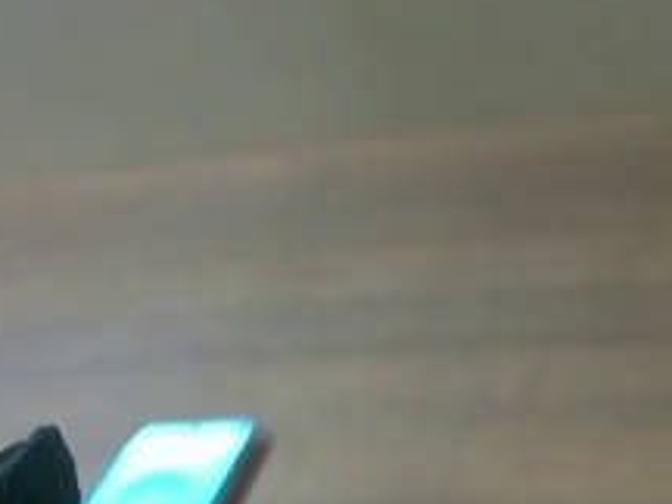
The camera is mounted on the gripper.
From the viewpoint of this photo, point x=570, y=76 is 658 mm away.
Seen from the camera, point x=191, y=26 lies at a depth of 739 mm.
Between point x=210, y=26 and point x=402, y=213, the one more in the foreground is point x=402, y=213.
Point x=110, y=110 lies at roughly 810 mm from the camera.
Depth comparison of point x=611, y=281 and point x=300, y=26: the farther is point x=300, y=26.
